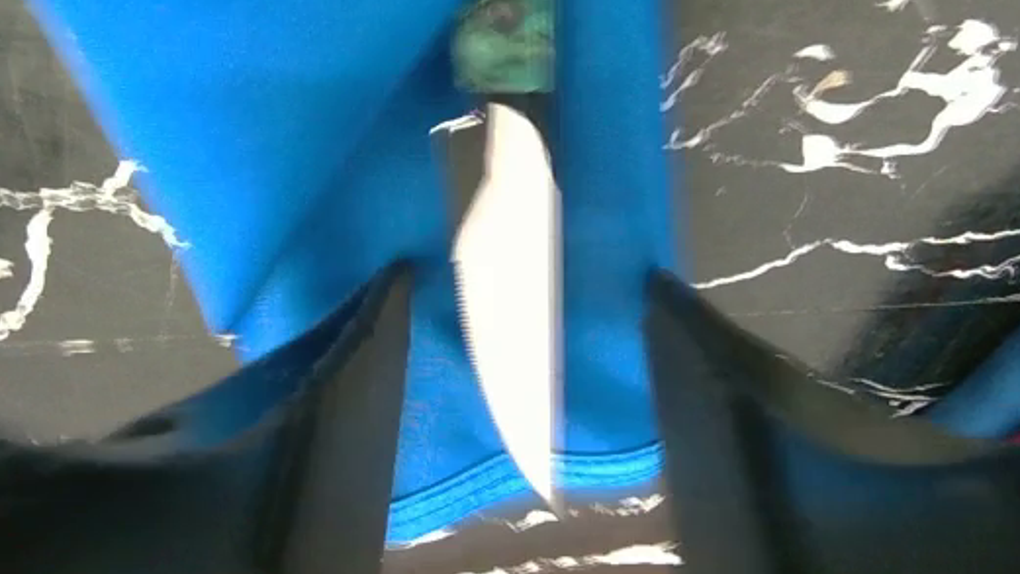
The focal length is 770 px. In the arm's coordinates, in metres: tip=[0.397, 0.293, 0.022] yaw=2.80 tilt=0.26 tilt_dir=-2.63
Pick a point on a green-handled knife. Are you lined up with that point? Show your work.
Green-handled knife: at (506, 251)
Going straight down, the gripper lands at: (523, 280)
Error right in the image: about -0.004 m
Error up in the image: about 0.015 m
Image right, in the arm's axes = (cos(yaw), sin(yaw)) = (cos(2.80), sin(2.80)) = (-0.942, 0.335)
Image up, in the arm's axes = (-sin(yaw), cos(yaw)) = (-0.335, -0.942)
Move = error right * image right + error up * image up = -0.004 * (-0.942, 0.335) + 0.015 * (-0.335, -0.942) = (-0.001, -0.015) m
New position = tip + move = (0.397, 0.293) + (-0.001, -0.015) = (0.396, 0.278) m
Distance to move = sqrt((-0.001)^2 + (-0.015)^2) = 0.015 m
Lined up (within 0.02 m)? 0.015 < 0.02, so yes
